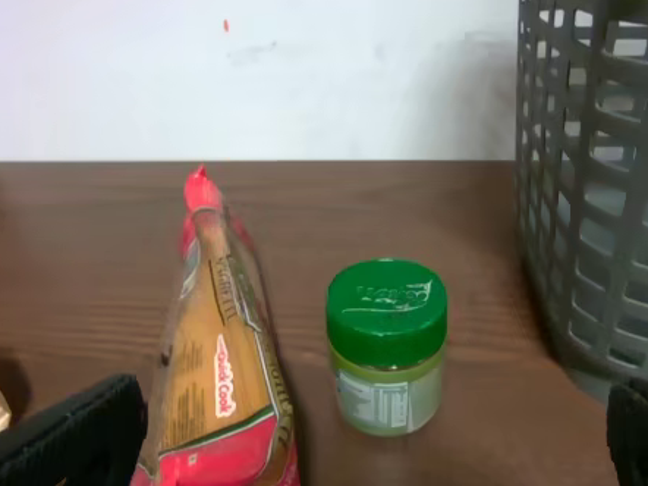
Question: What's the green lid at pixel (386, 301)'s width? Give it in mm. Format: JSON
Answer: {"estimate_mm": 61}

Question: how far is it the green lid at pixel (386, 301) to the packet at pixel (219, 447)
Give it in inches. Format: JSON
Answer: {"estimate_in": 4.2}

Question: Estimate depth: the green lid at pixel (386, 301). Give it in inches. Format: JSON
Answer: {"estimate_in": 9.8}

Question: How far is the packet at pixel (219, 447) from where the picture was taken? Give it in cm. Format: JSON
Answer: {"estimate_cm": 22.6}

